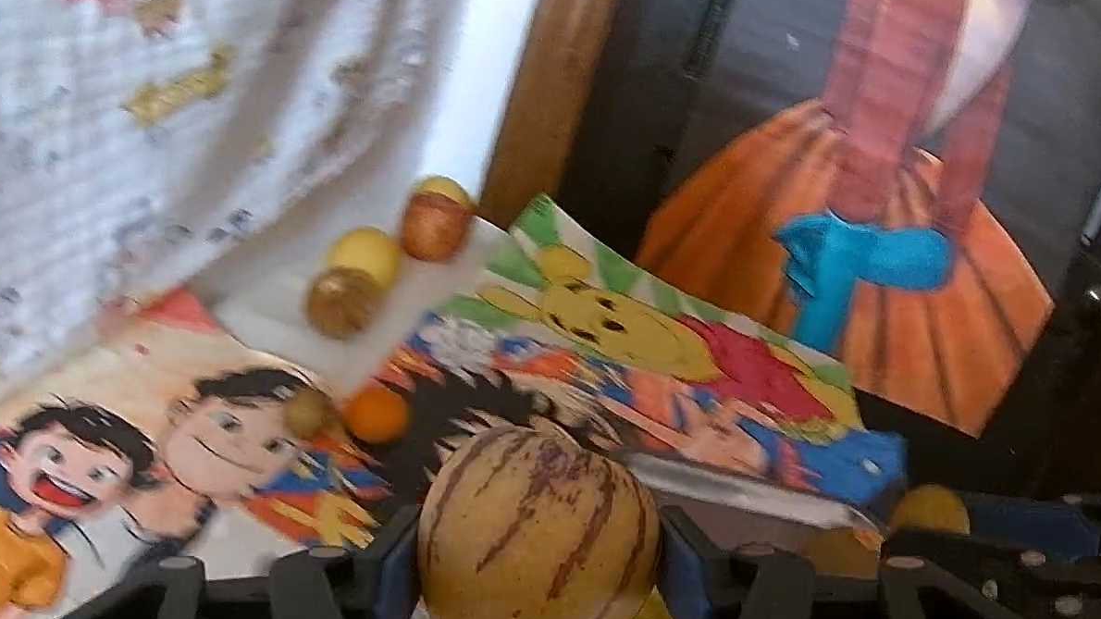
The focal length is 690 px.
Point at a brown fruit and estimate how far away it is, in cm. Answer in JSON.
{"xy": [347, 299], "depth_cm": 42.9}
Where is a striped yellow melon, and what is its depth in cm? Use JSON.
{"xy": [537, 541], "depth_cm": 11.6}
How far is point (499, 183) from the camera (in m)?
0.692
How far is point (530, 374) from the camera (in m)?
0.475
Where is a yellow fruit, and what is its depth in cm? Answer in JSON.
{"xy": [367, 249], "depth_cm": 47.8}
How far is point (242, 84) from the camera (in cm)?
31.7
